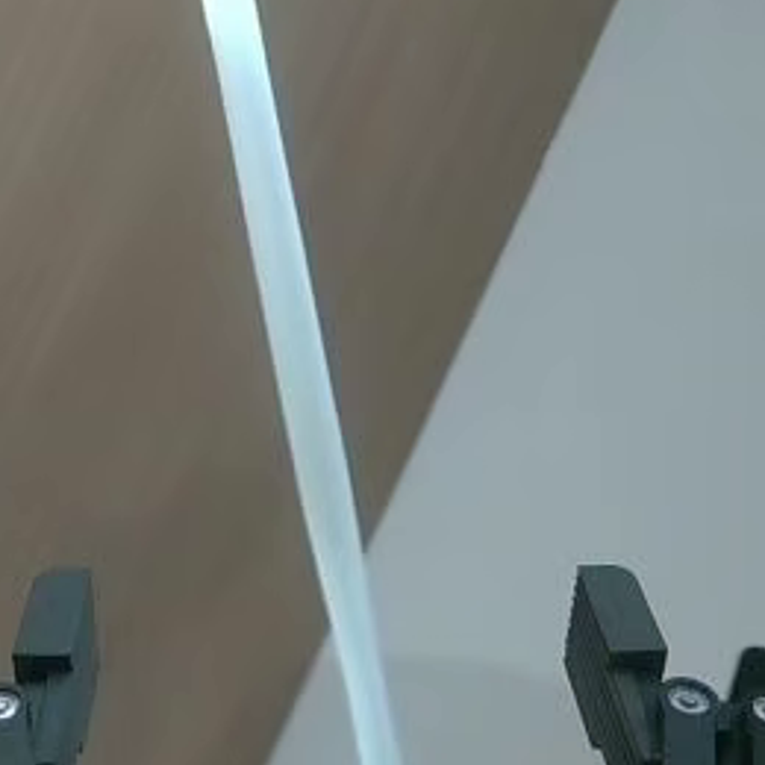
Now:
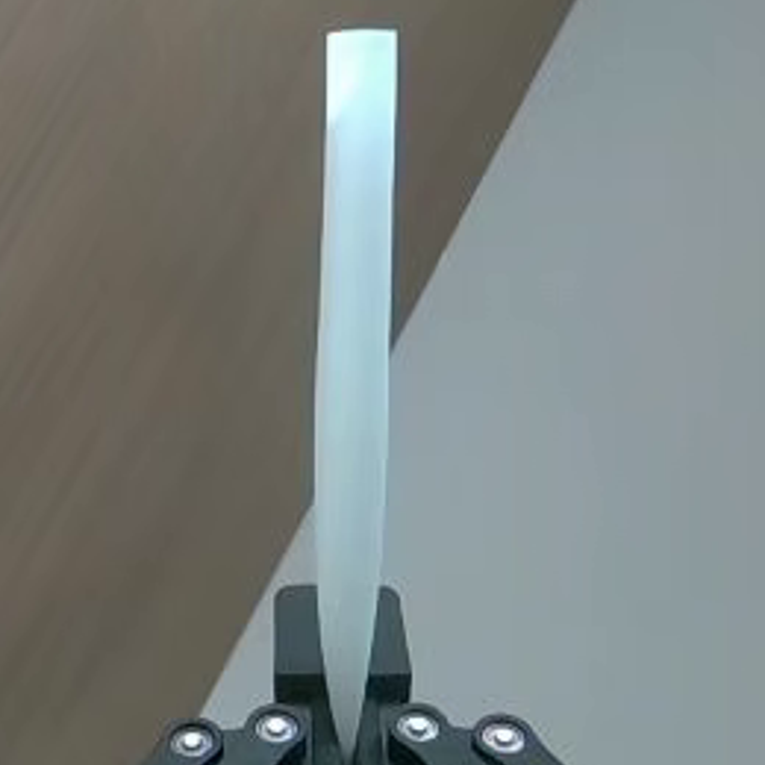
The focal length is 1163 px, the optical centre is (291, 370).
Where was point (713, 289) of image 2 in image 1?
out of view
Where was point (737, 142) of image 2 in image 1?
out of view
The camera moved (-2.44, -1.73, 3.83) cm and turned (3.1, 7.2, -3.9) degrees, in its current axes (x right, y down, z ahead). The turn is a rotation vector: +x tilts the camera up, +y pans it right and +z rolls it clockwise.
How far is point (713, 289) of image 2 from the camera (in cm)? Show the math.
Match in image 1: out of view, so can't triangulate
Estimated depth ≈ 80.9 cm
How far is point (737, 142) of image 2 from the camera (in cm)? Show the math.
Match in image 1: out of view, so can't triangulate
Estimated depth ≈ 83.2 cm
